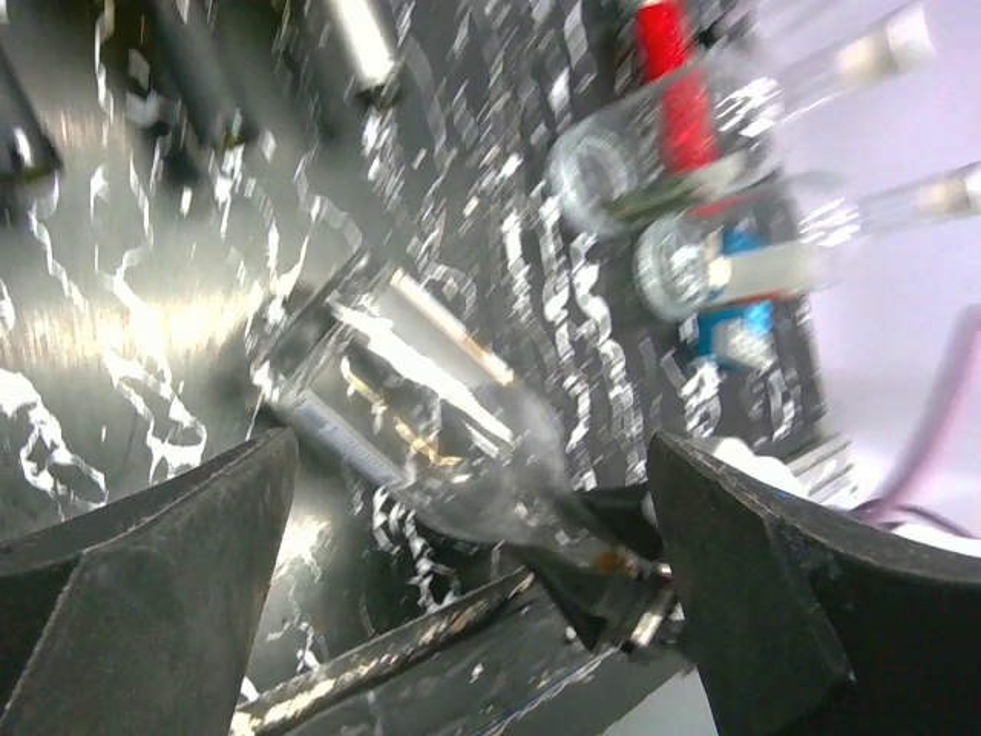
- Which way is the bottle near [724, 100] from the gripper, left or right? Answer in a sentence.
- To grasp the bottle near [724, 100], the jaws have to slide right.
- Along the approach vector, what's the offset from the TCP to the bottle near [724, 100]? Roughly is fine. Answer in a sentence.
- To be level with the bottle near [724, 100], the gripper must still advance 29 centimeters.
